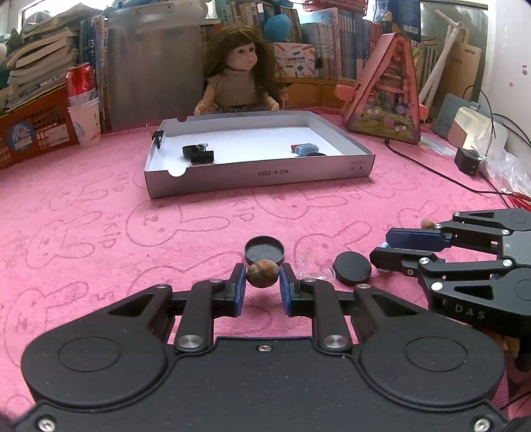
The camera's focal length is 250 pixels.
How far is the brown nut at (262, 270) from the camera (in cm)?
16.4
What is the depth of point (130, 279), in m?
0.178
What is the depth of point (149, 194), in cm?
26.4
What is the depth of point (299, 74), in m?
0.584
